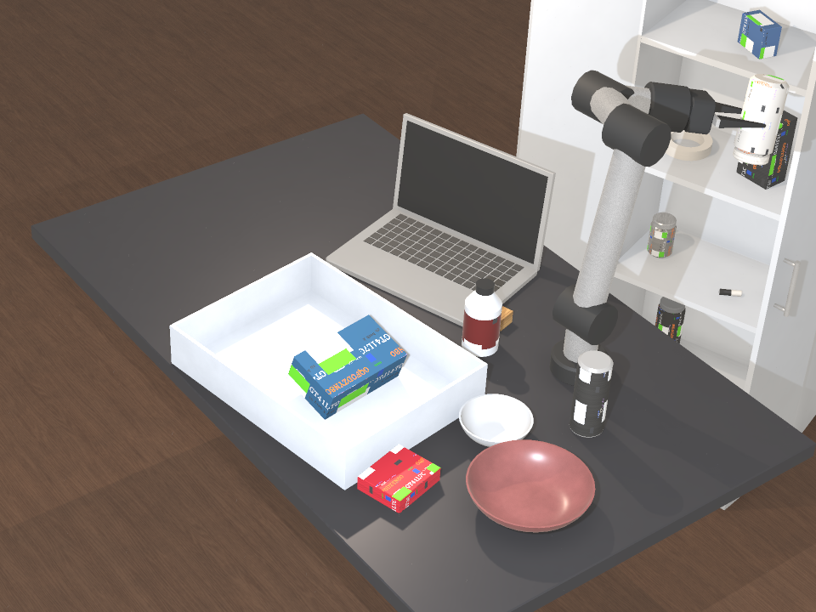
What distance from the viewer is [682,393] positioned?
2.67m

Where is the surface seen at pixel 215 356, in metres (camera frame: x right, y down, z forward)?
(-0.294, 0.077, 2.580)

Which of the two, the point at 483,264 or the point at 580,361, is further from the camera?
the point at 483,264

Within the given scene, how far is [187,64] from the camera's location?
17.473ft

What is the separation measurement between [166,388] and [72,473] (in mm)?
352

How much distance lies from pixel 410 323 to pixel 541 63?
106.5 cm

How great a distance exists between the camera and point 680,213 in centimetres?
407.9

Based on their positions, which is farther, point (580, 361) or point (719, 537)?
point (719, 537)

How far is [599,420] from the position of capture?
256.0 centimetres

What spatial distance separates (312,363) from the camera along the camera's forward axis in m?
2.57

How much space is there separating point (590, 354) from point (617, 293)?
157.1cm

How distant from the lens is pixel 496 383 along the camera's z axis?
267.5 centimetres

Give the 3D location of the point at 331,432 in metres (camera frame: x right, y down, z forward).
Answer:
(-0.115, 0.191, 2.560)

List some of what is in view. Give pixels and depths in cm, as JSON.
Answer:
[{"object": "can", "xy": [591, 393], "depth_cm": 252.4}]

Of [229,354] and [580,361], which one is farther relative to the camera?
[229,354]

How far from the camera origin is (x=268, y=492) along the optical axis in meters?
3.77

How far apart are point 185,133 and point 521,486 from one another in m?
2.75

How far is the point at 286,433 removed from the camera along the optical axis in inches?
99.10
